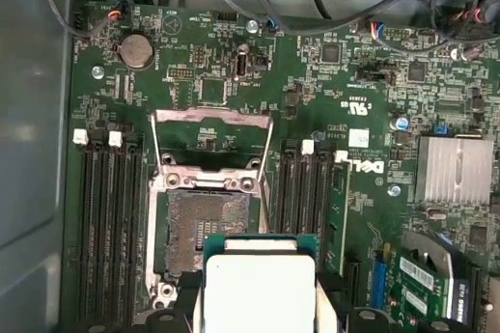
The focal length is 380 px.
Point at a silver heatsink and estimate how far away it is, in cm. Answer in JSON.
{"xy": [455, 165], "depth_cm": 24.5}
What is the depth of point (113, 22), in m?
0.241
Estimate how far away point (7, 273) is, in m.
0.183
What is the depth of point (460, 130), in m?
0.255
